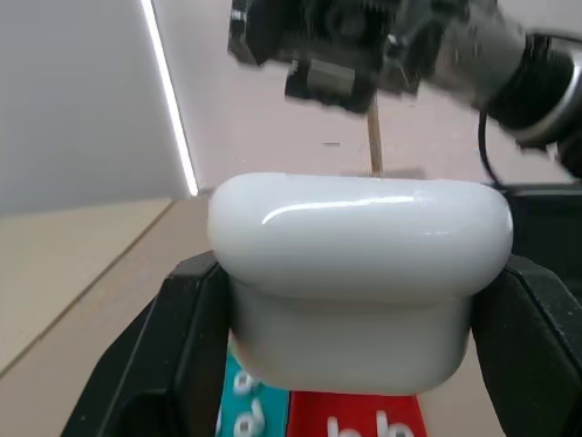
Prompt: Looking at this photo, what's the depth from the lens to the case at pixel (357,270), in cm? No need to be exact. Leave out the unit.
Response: 8

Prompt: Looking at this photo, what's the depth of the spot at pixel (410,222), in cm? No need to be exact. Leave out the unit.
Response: 7

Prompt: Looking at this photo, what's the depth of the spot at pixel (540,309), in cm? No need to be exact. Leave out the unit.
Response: 7

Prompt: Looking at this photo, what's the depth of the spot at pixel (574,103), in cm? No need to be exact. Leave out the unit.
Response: 28

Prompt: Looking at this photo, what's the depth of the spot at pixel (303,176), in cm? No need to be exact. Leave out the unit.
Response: 8

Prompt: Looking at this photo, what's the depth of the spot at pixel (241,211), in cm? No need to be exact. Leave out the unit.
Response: 8

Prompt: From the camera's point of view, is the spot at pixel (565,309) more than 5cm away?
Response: yes

